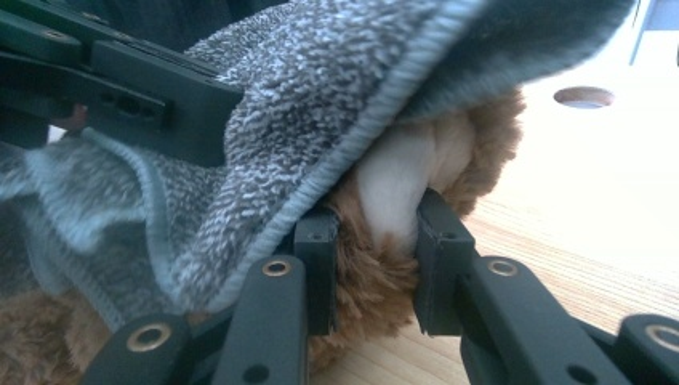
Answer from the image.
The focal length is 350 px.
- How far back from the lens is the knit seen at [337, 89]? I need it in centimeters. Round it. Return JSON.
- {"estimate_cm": 9}
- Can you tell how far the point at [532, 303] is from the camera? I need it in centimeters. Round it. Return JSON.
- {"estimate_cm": 6}
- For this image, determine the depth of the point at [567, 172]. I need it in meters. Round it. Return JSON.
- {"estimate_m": 0.25}
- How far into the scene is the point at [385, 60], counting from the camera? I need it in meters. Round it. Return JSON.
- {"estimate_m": 0.09}
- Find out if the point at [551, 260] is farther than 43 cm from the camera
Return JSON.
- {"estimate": false}
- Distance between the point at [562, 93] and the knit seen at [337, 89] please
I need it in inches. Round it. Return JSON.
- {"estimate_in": 13}
